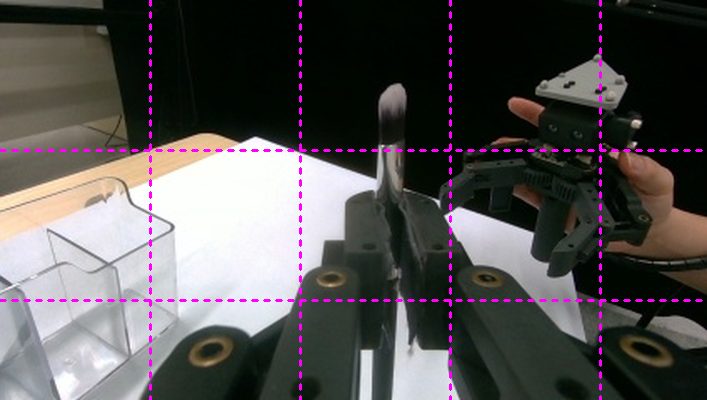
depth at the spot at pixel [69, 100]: 139.5 centimetres
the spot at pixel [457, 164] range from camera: 113.1 centimetres
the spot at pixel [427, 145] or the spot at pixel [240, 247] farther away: The spot at pixel [427, 145]
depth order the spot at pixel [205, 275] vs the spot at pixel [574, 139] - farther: The spot at pixel [205, 275]
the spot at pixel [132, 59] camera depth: 114.9 centimetres
